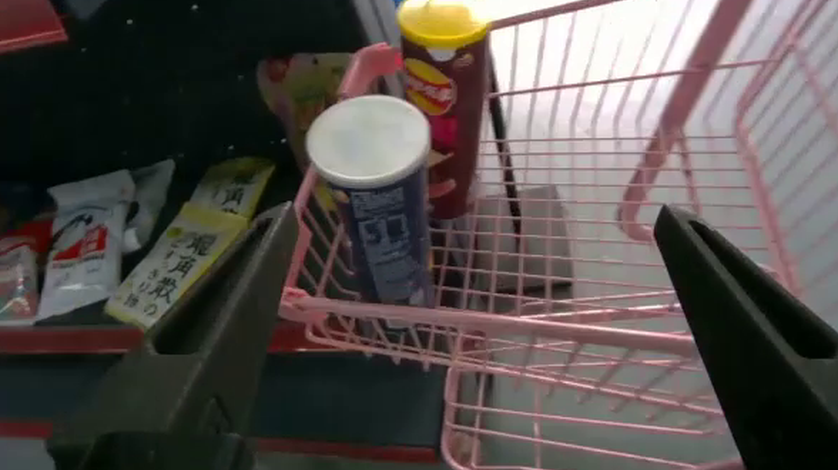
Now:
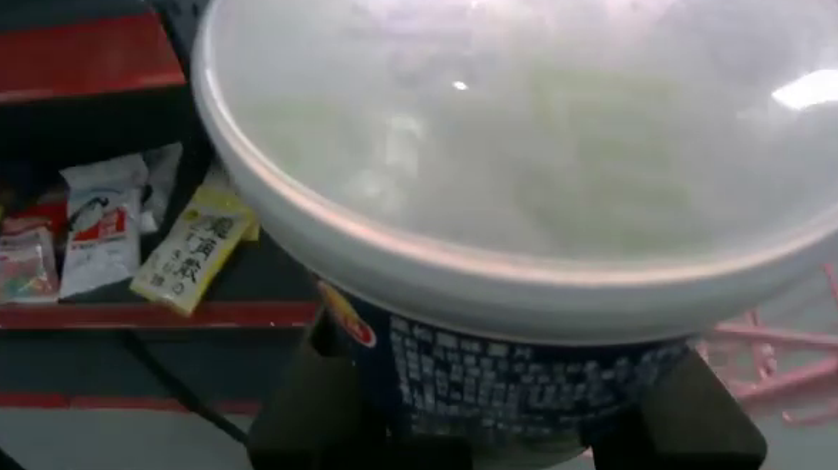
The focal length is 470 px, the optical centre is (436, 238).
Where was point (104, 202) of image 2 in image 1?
[88, 220]
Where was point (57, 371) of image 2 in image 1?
[56, 402]
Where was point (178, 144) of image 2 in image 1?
[170, 161]
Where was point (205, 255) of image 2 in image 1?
[183, 274]
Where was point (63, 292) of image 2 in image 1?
[40, 315]
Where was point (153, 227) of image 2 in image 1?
[135, 245]
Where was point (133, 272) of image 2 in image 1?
[110, 293]
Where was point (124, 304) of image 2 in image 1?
[100, 327]
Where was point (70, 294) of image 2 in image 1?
[47, 316]
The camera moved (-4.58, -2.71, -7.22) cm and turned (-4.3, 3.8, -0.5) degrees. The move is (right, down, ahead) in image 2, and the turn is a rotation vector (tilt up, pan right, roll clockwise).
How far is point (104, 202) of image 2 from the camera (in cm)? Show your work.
Match in image 1: (88, 220)
Lens distortion: small
Corrected for the turn = (88, 220) rotated by (4.3, -3.8, 0.5) degrees = (35, 179)
Disparity in x = 35 − 104 = -69 px
Pixels from centre = 35 − 436 = -401 px
Depth = (focal length × move right − pixels from centre × move ahead) ÷ disparity = (470 × (-4.58) − (-401) × (-7.22)) ÷ (-69) = (-2152.6 − 2895.22) ÷ (-69) = -5047.82 ÷ (-69) = 73.2 cm
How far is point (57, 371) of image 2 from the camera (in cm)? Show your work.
Match in image 1: (56, 402)
Lens distortion: small
Corrected for the turn = (56, 402) rotated by (4.3, -3.8, 0.5) degrees = (10, 368)
Disparity in x = 10 − 57 = -47 px
Pixels from centre = 10 − 436 = -426 px
Depth = (focal length × move right − pixels from centre × move ahead) ÷ disparity = (470 × (-4.58) − (-426) × (-7.22)) ÷ (-47) = (-2152.6 − 3075.72) ÷ (-47) = -5228.32 ÷ (-47) = 111.2 cm
